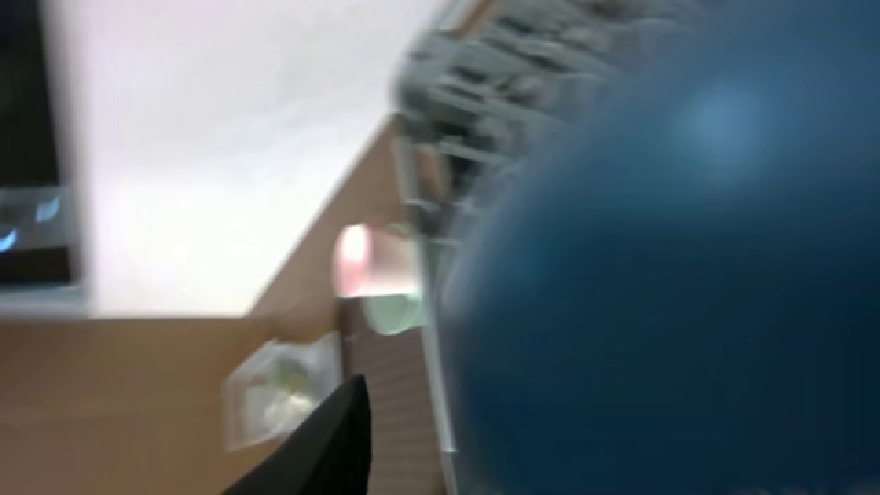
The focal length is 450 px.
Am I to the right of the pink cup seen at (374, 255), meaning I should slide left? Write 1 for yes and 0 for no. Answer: 1
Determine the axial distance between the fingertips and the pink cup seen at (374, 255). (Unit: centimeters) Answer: 33.2 cm
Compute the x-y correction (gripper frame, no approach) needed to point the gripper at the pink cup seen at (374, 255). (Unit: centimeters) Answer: left 6.4 cm / down 12.4 cm
